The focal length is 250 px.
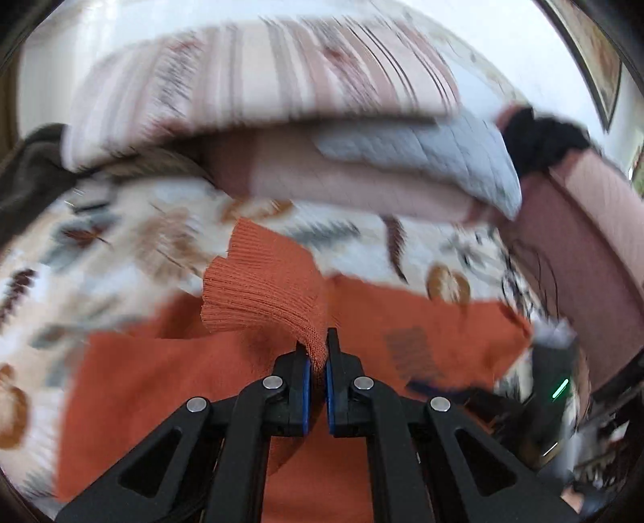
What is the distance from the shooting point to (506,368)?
32.4 centimetres

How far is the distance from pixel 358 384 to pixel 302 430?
2.4 centimetres

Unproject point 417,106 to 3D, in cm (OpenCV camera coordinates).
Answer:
(15.6, -25.3, 29.9)

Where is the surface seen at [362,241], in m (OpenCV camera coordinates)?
(0.081, -0.051, 0.437)

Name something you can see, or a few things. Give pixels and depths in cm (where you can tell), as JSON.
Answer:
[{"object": "cream blanket", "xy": [133, 241], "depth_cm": 27.7}, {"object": "striped pillow", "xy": [258, 73], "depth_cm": 24.5}, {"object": "white wall", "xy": [503, 48]}, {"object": "grey quilted cover", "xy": [423, 149], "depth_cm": 40.7}, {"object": "pink quilted cover", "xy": [342, 181], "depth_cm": 49.2}, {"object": "dark brown throw", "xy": [28, 177]}]

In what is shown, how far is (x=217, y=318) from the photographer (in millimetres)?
116

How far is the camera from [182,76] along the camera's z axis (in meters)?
0.225

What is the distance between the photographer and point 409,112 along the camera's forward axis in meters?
0.308

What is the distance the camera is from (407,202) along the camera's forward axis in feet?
1.853

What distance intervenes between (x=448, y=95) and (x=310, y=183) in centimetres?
32.0

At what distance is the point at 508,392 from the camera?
0.290 m

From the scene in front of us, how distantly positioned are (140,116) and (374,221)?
463 millimetres

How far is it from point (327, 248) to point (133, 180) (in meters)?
0.372

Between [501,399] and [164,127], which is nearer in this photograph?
[501,399]

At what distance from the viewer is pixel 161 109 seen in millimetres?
223

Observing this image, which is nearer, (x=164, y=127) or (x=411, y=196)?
(x=164, y=127)

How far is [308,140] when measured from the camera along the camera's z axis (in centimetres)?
42.2

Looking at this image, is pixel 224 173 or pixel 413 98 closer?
pixel 413 98
